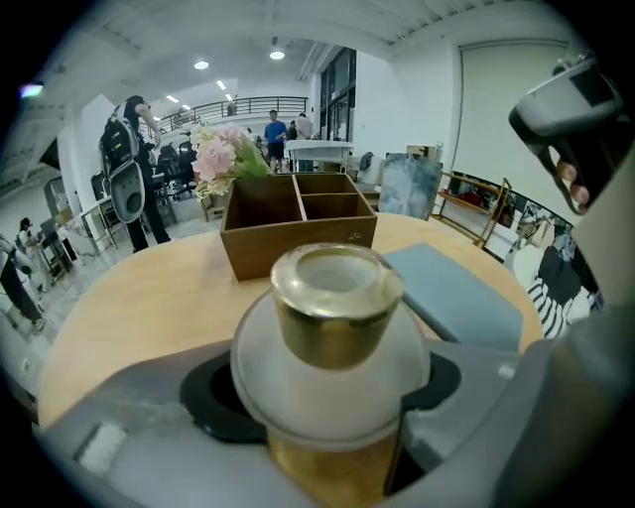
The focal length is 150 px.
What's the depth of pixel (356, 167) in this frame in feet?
8.4
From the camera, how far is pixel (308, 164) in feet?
10.9
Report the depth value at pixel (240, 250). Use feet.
0.5
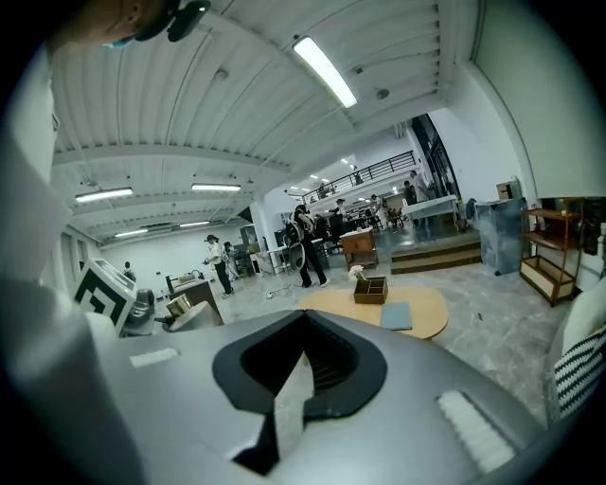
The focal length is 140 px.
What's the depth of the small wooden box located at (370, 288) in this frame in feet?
2.7
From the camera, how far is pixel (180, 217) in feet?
13.4
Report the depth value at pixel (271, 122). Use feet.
6.0
